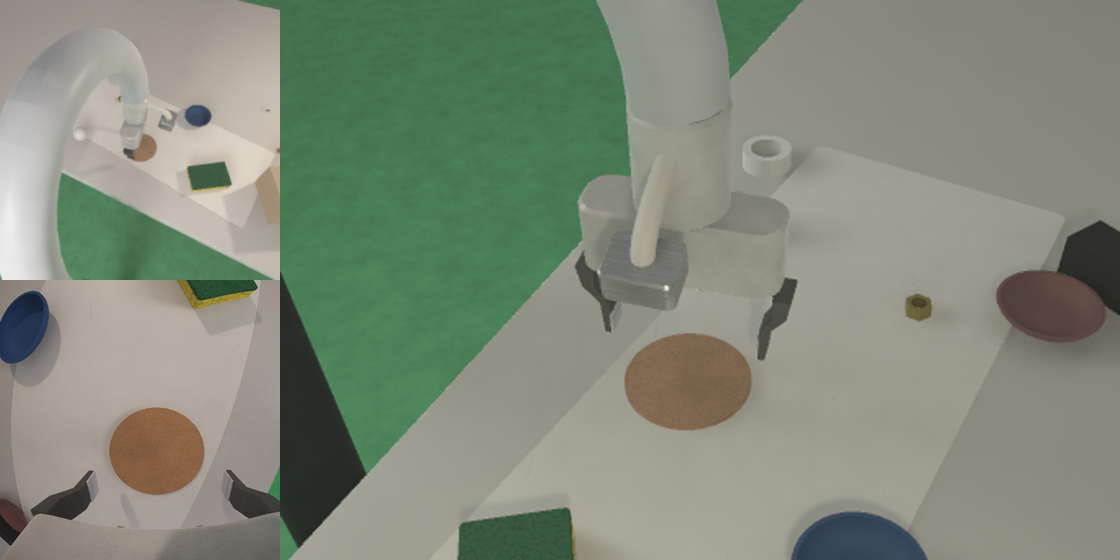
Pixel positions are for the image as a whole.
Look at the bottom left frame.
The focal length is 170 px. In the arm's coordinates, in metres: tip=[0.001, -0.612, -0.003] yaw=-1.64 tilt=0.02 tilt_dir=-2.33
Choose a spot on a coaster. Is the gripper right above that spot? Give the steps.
Coaster: pixel (156, 451)
Going straight down, the gripper lands at: (159, 464)
Gap right in the picture ≈ -0.002 m
Gap up in the picture ≈ 0.015 m
Picture right, in the arm's axes = (cos(yaw), sin(yaw)) = (cos(-1.64), sin(-1.64)) = (-0.069, -0.998)
Picture up, in the arm's axes = (-sin(yaw), cos(yaw)) = (0.998, -0.069)
Move = gap right × picture right + gap up × picture up = -0.002 × (-0.069, -0.998) + 0.015 × (0.998, -0.069) = (0.015, 0.001) m
Goal = tip + move = (0.001, -0.612) + (0.015, 0.001) = (0.016, -0.611) m
Length of the move = √(0.015² + 0.001²) = 0.015 m
Lined up (within 0.02 m)? 0.015 < 0.02, so yes
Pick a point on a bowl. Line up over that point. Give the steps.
Bowl: pixel (22, 327)
Going straight down, the gripper lands at: (159, 464)
Gap right in the picture ≈ -0.158 m
Gap up in the picture ≈ 0.154 m
Picture right, in the arm's axes = (cos(yaw), sin(yaw)) = (cos(-1.64), sin(-1.64)) = (-0.069, -0.998)
Picture up, in the arm's axes = (-sin(yaw), cos(yaw)) = (0.998, -0.069)
Move = gap right × picture right + gap up × picture up = -0.158 × (-0.069, -0.998) + 0.154 × (0.998, -0.069) = (0.165, 0.147) m
Goal = tip + move = (0.001, -0.612) + (0.165, 0.147) = (0.166, -0.465) m
Length of the move = √(0.165² + 0.147²) = 0.221 m
Lined up to begin with (within 0.02 m)? 0.221 ≥ 0.02, so no
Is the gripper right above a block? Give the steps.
Block: pixel (10, 526)
Going straight down, the gripper lands at: (159, 464)
Gap right in the picture ≈ -0.291 m
Gap up in the picture ≈ -0.161 m
Picture right, in the arm's axes = (cos(yaw), sin(yaw)) = (cos(-1.64), sin(-1.64)) = (-0.069, -0.998)
Picture up, in the arm's axes = (-sin(yaw), cos(yaw)) = (0.998, -0.069)
Move = gap right × picture right + gap up × picture up = -0.291 × (-0.069, -0.998) + (-0.161) × (0.998, -0.069) = (-0.141, 0.302) m
Goal = tip + move = (0.001, -0.612) + (-0.141, 0.302) = (-0.140, -0.310) m
Length of the move = √((-0.141)² + 0.302²) = 0.333 m
Lined up (within 0.02 m)? 0.333 ≥ 0.02, so no
